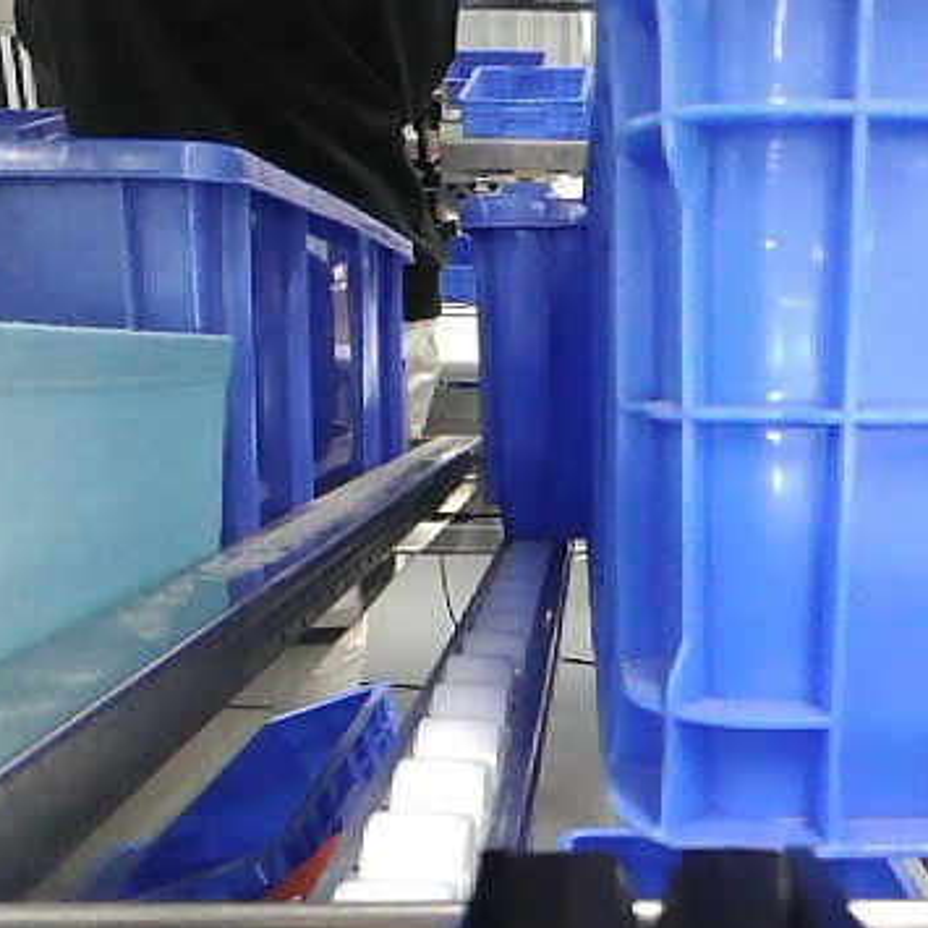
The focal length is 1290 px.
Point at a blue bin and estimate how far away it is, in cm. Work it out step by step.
Location: (526, 233)
Endpoints: (521, 183), (552, 537)
Size in the image = √((552 − 521)² + (537 − 183)²) = 355 px
Real size ≈ 17.4 cm
Distance = focal length × real size / size in the image = 1290 × 17.4 / 355 = 63.2 cm
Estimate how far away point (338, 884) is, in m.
0.289
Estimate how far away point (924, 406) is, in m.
0.230
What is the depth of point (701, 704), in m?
0.245
